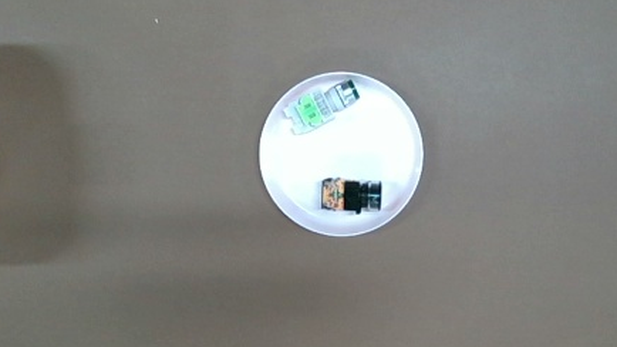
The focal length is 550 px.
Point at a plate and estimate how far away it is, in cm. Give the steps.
Pixel: (371, 142)
Opposite edges: (259, 154), (422, 154)
Apparent size = 422 − 259 = 163 px
True size ≈ 18.5 cm
Depth = focal length × true size / apparent size = 550 × 18.5 / 163 = 62.4 cm
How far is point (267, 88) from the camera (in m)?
0.631
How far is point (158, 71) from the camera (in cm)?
63.1
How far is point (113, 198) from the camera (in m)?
0.648
